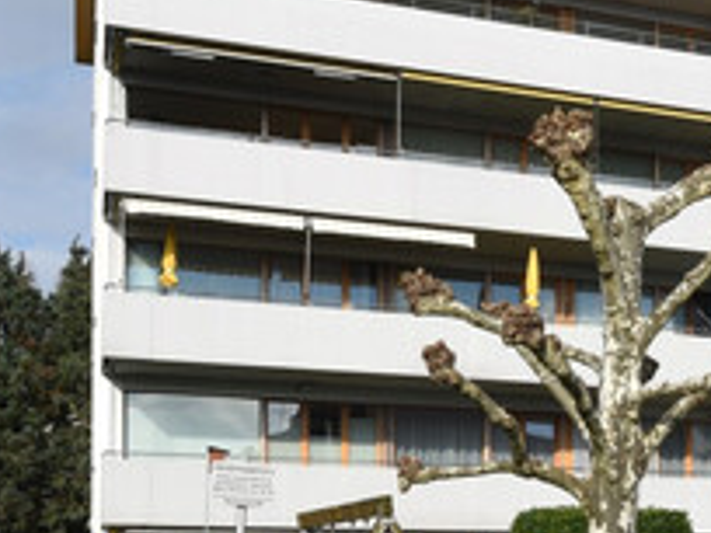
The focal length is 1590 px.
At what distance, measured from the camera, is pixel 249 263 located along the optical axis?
108ft

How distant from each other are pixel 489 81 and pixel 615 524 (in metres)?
19.8

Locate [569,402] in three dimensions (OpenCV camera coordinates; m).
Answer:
(1.99, 1.26, 14.60)

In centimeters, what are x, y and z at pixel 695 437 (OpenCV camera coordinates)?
(771, 386, 3536)

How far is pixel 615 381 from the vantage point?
14487 mm

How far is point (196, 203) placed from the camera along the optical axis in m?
31.3

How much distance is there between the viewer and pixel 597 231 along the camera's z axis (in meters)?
14.8

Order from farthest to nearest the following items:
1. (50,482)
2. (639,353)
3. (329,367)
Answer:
(50,482)
(329,367)
(639,353)

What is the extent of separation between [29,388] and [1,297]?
4.18 m

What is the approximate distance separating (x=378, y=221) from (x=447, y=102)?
3.50 metres

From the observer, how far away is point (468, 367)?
3232 centimetres

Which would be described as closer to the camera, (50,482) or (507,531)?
(507,531)

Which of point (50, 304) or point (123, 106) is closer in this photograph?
point (123, 106)

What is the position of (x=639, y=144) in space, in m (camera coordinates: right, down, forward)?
(6.49, -2.80, 36.03)

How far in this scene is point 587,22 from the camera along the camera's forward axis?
36.6 m

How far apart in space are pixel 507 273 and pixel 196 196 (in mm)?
7323

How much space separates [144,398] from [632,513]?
1890cm

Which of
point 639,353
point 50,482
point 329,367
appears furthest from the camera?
point 50,482

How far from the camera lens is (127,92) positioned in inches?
1322

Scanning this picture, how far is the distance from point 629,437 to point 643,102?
20972 mm

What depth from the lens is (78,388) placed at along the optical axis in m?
57.2

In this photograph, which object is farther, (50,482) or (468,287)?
(50,482)

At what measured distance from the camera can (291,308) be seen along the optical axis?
31294mm
